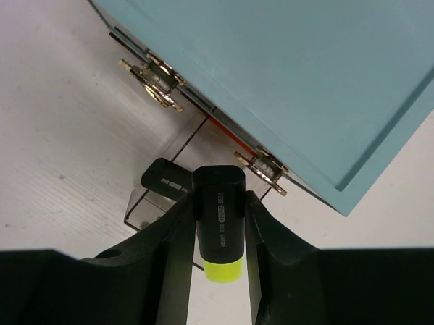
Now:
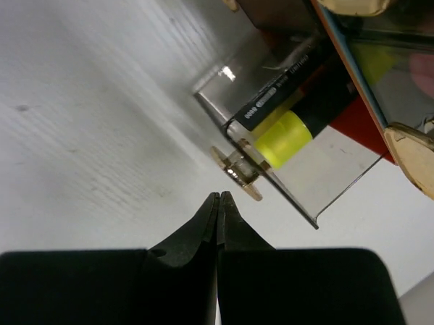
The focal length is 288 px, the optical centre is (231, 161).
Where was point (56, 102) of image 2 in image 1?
[80, 170]
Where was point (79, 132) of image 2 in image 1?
[94, 188]
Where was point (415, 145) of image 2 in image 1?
[240, 160]
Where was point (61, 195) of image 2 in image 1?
[86, 230]
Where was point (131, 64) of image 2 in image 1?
[122, 143]
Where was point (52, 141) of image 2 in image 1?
[79, 195]
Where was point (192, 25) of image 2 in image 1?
[155, 115]
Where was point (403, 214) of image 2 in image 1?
[362, 228]
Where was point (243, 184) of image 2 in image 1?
moved
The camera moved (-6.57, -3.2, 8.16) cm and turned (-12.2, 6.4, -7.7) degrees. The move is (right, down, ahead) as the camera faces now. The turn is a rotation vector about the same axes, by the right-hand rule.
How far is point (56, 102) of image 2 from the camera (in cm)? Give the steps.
In image 1: (80, 170)
Lens distortion: small
Without the rotation = (80, 170) rotated by (12.2, -6.4, 7.7) degrees = (36, 82)
Parallax in x = 36 - 56 = -20 px
Pixels from centre = 36 - 231 = -195 px
Depth = (focal length * move right - pixels from centre * move ahead) / parallax = (288 * (-6.57) - (-195) * 8.16) / (-20) = (-1892.16 - (-1591.2)) / (-20) = -300.96 / (-20) = 15.0 cm
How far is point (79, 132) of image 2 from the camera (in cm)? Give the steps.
In image 1: (94, 188)
Lens distortion: small
Without the rotation = (94, 188) rotated by (12.2, -6.4, 7.7) degrees = (52, 104)
Parallax in y = 104 - 132 = -28 px
Pixels from centre = 104 - 161 = -57 px
Depth = (focal length * move down - pixels from centre * move ahead) / parallax = (288 * (-3.2) - (-57) * 8.16) / (-28) = (-921.6 - (-465.12)) / (-28) = -456.48 / (-28) = 16.3 cm
